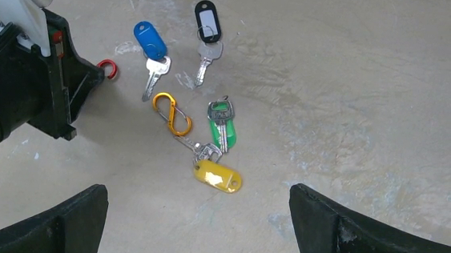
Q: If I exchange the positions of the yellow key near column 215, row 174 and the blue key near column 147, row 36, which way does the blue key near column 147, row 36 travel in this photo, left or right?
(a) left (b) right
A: b
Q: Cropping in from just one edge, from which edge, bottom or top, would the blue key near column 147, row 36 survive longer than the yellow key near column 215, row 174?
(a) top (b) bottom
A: b
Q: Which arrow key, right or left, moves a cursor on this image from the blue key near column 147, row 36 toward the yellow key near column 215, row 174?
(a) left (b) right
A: b
